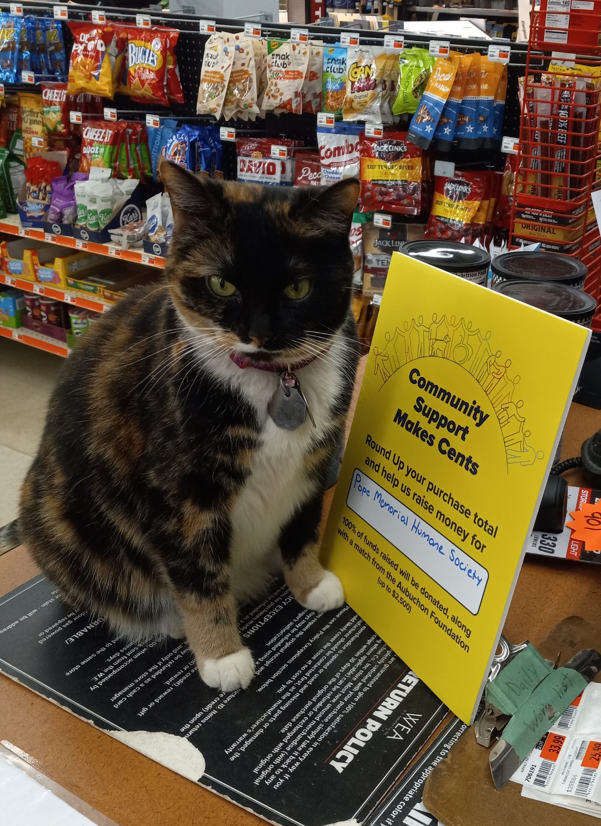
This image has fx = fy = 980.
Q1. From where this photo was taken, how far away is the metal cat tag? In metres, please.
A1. 0.644 meters.

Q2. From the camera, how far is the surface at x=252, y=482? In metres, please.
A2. 0.660 meters.

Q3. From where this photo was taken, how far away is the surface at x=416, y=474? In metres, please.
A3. 0.649 meters.

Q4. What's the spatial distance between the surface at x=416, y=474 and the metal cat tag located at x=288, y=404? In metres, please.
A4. 0.096 meters.

